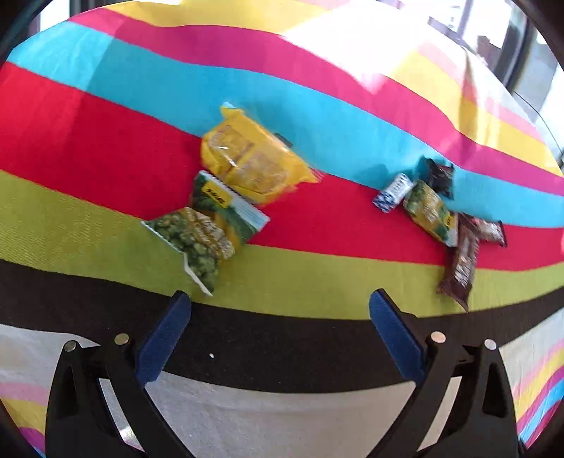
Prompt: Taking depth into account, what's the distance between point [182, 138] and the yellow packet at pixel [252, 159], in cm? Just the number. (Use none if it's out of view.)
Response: 6.0

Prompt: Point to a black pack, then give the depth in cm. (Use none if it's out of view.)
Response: [439, 174], 17.2 cm

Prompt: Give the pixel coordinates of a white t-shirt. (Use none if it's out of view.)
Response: none

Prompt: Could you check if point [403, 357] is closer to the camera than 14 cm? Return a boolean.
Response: True

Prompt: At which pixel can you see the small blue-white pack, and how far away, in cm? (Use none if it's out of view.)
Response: [393, 192], 15.9 cm

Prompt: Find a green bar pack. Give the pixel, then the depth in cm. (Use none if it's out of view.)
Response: [430, 211], 15.8 cm

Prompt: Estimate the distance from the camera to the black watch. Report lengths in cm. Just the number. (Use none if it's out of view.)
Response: none

